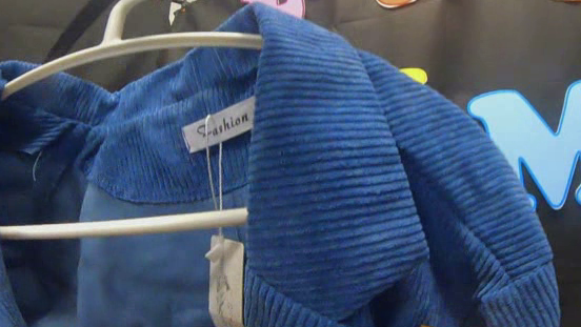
- Find the shirt. Give the pixel, then the depth in cm.
- 349,217, 10.9 cm
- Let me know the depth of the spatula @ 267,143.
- I don't see a spatula.
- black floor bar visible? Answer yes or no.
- no
- From this vantage point, how far off is the surface at 154,184?
- 17.1 cm, roughly.
- Measure the straight-line distance from the surface at 173,168 to the surface at 580,237.
- Close to 65.8 cm.
